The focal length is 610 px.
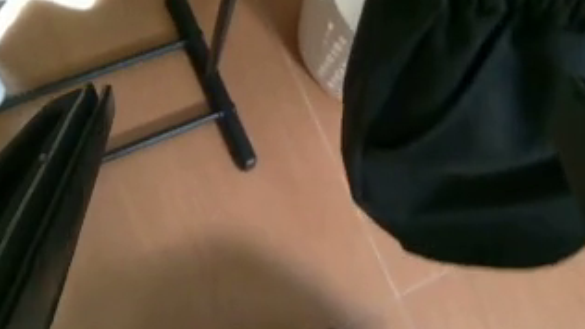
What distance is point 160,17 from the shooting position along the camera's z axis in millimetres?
1236

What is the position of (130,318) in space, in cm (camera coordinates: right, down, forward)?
(-29.2, 27.8, 110.8)

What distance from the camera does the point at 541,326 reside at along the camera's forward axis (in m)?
1.259

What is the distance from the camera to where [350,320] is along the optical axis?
1.173 m

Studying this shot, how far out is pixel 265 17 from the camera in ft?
4.228

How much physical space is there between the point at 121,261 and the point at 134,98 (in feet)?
1.036

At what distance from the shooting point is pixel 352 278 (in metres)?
1.192

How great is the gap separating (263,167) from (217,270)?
22.0 centimetres

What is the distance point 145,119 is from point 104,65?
13.5 cm

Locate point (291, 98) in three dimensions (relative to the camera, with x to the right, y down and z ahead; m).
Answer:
(0.000, -0.140, 1.255)

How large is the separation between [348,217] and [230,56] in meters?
0.412

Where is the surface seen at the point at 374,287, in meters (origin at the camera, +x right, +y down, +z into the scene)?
(0.162, 0.237, 1.195)

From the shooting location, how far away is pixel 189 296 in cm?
113.2

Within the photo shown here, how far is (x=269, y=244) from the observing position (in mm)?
1176

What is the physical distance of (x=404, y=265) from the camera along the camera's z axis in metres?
1.220

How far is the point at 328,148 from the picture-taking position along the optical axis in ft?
4.078

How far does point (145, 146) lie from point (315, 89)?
1.217ft

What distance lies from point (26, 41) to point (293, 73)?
53.7 cm
